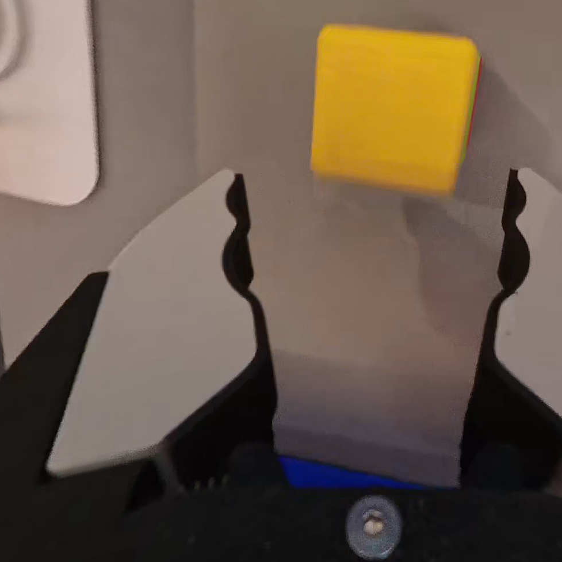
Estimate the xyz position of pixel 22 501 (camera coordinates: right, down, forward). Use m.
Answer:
(-0.029, 0.024, 0.068)

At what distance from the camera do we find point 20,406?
0.08m

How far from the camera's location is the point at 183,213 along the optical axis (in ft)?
0.36

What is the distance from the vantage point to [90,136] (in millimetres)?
305

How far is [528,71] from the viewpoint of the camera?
0.631 ft

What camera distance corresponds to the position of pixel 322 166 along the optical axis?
0.419 ft

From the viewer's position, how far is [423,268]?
260mm

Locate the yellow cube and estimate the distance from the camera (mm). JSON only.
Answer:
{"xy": [394, 110], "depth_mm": 112}

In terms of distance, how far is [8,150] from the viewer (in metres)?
0.33

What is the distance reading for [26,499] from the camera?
0.07 metres
